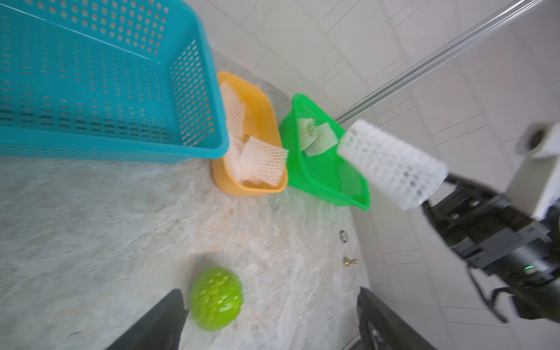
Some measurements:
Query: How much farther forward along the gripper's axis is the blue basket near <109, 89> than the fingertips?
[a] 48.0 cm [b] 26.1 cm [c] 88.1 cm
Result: b
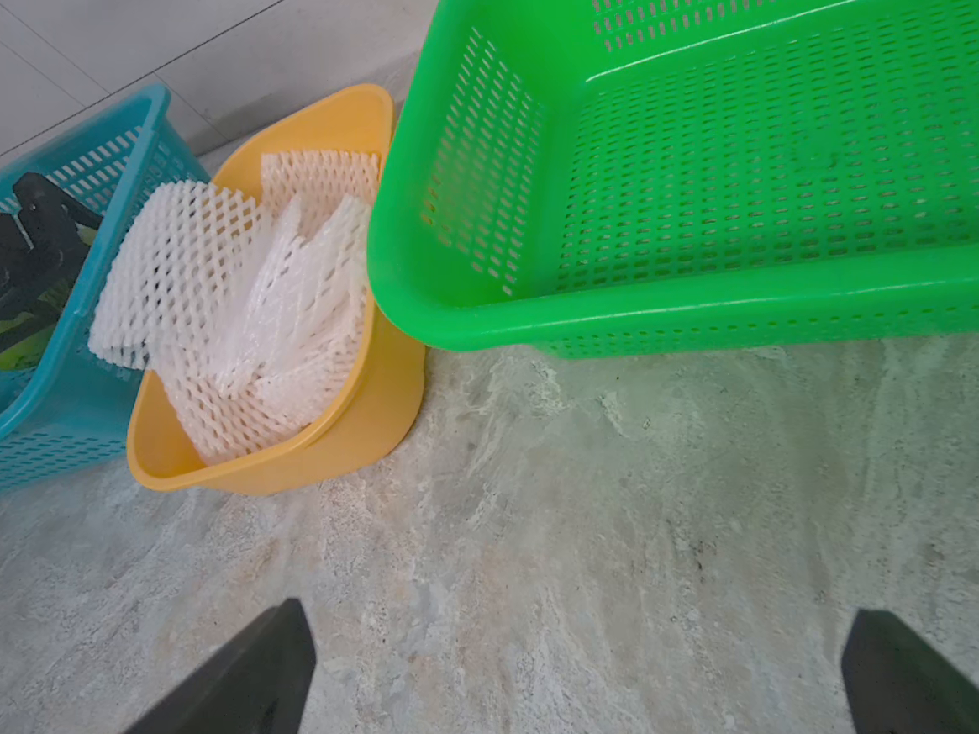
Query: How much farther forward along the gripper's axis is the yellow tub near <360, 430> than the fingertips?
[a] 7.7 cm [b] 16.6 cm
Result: b
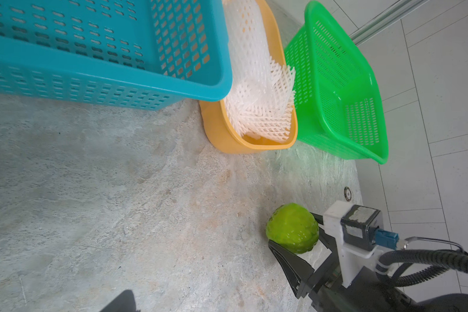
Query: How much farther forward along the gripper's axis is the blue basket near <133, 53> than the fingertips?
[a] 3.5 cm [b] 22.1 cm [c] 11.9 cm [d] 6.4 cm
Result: b
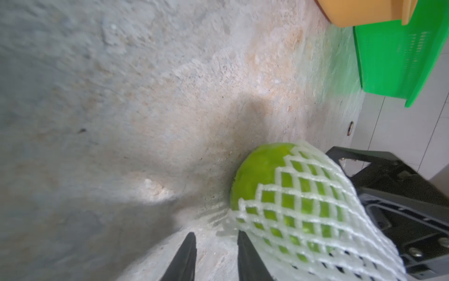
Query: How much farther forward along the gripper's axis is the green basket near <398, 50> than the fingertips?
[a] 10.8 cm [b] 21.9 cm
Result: b
